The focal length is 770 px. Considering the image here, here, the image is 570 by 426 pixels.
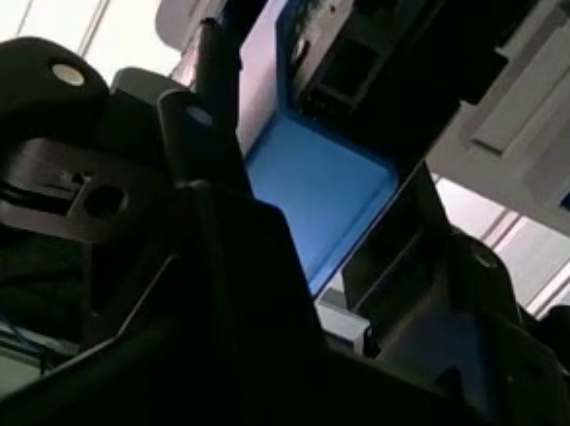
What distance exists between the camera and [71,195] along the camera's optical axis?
0.103 meters

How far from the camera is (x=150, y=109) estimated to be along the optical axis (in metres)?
0.114

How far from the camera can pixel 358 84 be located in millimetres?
112

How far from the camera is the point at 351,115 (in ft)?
0.376

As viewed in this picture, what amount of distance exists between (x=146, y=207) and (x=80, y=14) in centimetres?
17.7

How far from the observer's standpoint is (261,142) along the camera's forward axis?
0.376 ft

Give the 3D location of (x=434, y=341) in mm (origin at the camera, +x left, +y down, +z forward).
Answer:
(-21, 18, 110)

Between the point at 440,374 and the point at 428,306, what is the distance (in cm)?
1.6

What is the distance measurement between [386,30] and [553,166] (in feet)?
0.624

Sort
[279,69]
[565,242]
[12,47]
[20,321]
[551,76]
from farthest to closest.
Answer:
[20,321], [565,242], [551,76], [279,69], [12,47]

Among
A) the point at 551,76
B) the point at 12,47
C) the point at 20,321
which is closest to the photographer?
the point at 12,47

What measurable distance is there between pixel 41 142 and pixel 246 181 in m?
0.028

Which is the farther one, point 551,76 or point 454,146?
point 454,146

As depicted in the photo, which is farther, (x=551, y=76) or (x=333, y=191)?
(x=551, y=76)

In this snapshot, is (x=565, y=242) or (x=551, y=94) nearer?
(x=551, y=94)

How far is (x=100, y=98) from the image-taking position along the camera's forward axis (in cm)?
10.5

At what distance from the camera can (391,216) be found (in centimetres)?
13.4

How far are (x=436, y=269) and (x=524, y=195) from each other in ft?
0.635

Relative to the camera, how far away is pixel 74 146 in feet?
0.328

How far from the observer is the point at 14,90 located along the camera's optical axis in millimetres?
95

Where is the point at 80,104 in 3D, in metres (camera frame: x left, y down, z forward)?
(0.027, -0.015, 0.101)

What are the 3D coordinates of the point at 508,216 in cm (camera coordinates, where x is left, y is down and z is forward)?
(-9.0, 0.1, 31.7)

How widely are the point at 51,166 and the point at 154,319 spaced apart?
2.7 cm
